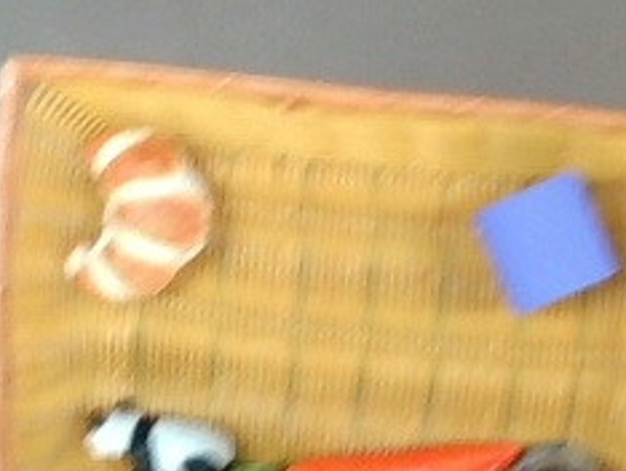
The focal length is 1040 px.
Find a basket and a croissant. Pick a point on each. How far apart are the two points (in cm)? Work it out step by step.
Basket: pixel (338, 325), depth ≈ 63.0 cm
Croissant: pixel (159, 207), depth ≈ 58.5 cm
Gap across the image ≈ 11.7 cm
Depth gap = 63.0 - 58.5 = 4.5 cm
Distance = sqrt(gap across the image^2 + depth gap^2) = sqrt(11.7^2 + 4.5^2) = 12.5 cm
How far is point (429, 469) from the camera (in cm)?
61.0
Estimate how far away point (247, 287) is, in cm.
63.2
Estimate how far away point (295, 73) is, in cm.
62.3
